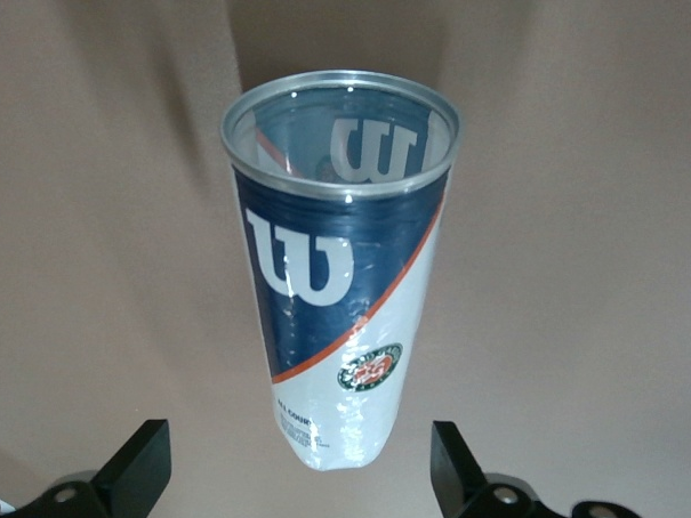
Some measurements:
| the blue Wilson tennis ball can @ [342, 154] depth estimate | 0.164 meters |
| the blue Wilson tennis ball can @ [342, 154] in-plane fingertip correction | 0.015 meters right / 0.108 meters up |
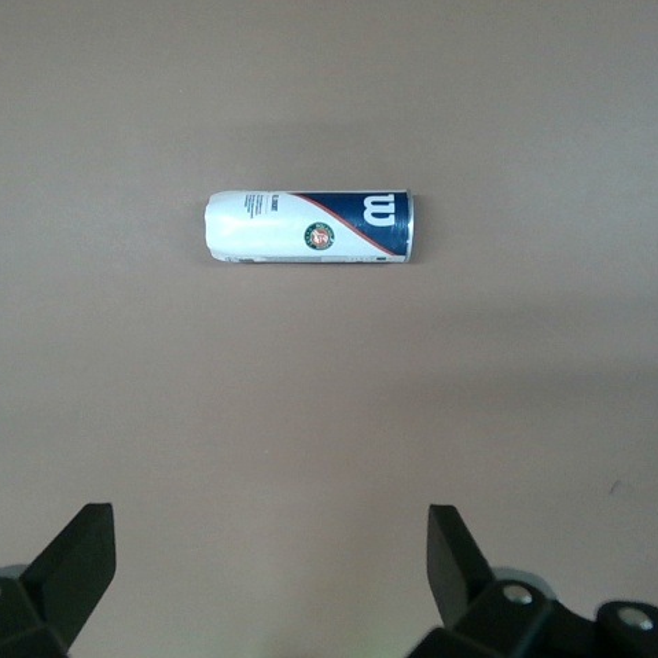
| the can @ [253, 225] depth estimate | 0.534 meters |
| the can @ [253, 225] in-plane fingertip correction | 0.042 meters left / 0.138 meters up |
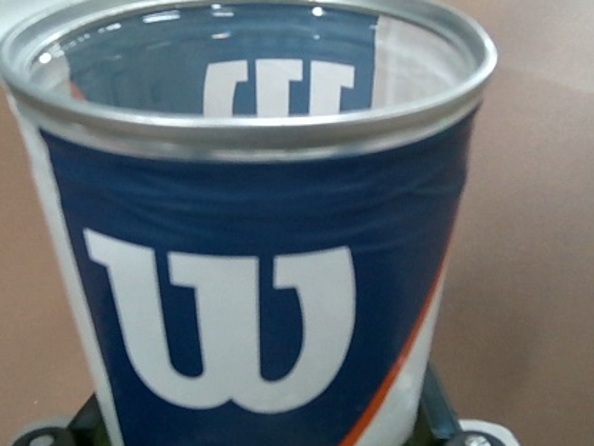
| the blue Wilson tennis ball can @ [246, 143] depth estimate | 0.079 meters |
